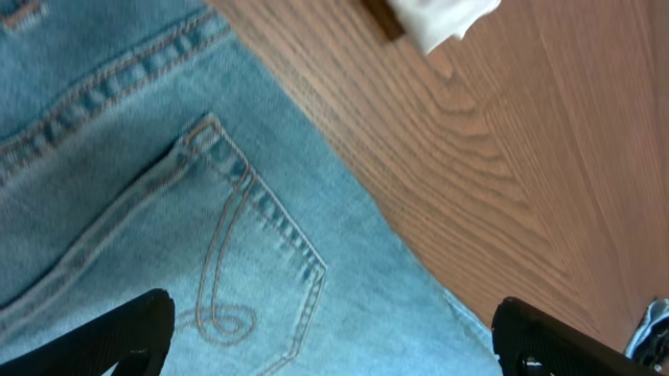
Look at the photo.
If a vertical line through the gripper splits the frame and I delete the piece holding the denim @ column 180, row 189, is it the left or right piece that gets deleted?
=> Left.
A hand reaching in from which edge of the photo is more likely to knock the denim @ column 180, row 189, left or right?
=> Left.
